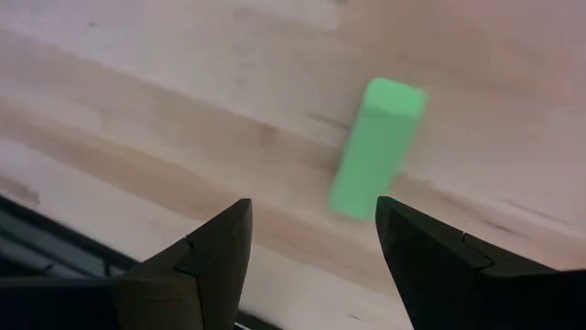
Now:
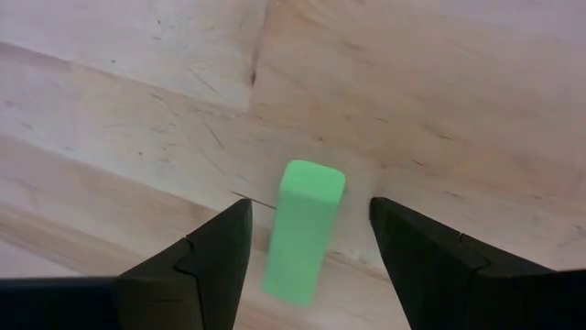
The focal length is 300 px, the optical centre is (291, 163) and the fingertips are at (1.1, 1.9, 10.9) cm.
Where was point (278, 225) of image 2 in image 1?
[350, 148]
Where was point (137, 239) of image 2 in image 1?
[205, 163]
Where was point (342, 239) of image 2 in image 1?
[415, 159]
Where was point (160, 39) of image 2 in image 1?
out of view
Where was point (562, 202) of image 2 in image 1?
out of view
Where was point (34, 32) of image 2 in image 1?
out of view
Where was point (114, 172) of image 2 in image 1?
[192, 95]
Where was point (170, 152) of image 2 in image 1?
[249, 72]
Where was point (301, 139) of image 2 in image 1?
[385, 58]
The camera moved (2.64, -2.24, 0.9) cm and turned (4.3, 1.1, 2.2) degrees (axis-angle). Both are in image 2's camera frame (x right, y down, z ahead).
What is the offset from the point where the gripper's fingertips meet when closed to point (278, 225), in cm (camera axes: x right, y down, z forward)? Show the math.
Match in image 1: (350, 148)
Lens distortion: small
Without the rotation = (350, 148) rotated by (-4.3, -1.1, -2.2) degrees = (344, 168)
Parallax in x = 344 − 278 = 66 px
Pixels from centre = 344 − 291 = 53 px
Depth = (focal length × move right − pixels from centre × move ahead) / parallax = (300 × 2.64 − 53 × 0.9) / 66 = (792 − 47.7) / 66 = 744.3 / 66 = 11.3 cm
Right of the camera = (x − centre x) × depth / focal length = (278 − 291) × 11.3 / 300 = -0.5 cm
Down from the camera = (y − centre y) × depth / focal length = (225 − 163) × 11.3 / 300 = 2.3 cm
Offset = (right, down, depth) − fingertips = (-0.5, 2.3, 11.3) − (1.1, 1.9, 10.9) = (-1.6, 0.4, 0.4) cm
Between the fingers? yes
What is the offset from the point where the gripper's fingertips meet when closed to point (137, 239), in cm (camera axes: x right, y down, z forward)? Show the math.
Match in image 1: (205, 163)
Lens distortion: small
Without the rotation = (205, 163) rotated by (-4.3, -1.1, -2.2) degrees = (199, 189)
Parallax in x = 199 − 137 = 62 px
Pixels from centre = 199 − 291 = -92 px
Depth = (focal length × move right − pixels from centre × move ahead) / parallax = (300 × 2.64 − (-92) × 0.9) / 62 = (792 − (-82.8)) / 62 = 874.8 / 62 = 14.1 cm
Right of the camera = (x − centre x) × depth / focal length = (137 − 291) × 14.1 / 300 = -7.2 cm
Down from the camera = (y − centre y) × depth / focal length = (239 − 163) × 14.1 / 300 = 3.6 cm
Offset = (right, down, depth) − fingertips = (-7.2, 3.6, 14.1) − (1.1, 1.9, 10.9) = (-8.3, 1.7, 3.2) cm
Between the fingers? no
